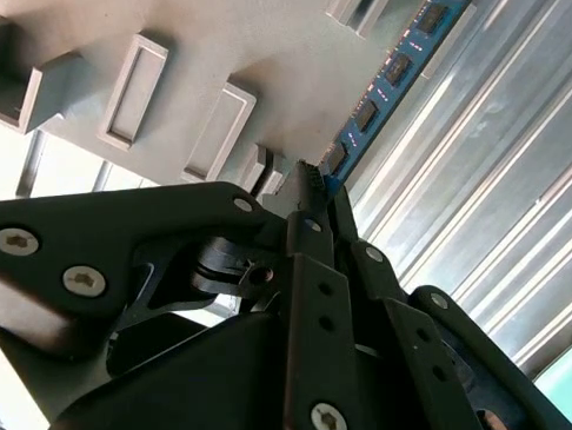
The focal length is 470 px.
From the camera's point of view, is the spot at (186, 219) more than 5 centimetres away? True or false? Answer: True.
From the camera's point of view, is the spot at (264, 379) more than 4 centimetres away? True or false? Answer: True.
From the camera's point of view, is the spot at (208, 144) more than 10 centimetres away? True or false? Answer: True.
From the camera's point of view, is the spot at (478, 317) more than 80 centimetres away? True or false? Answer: False.
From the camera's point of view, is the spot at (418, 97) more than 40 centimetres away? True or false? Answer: False.
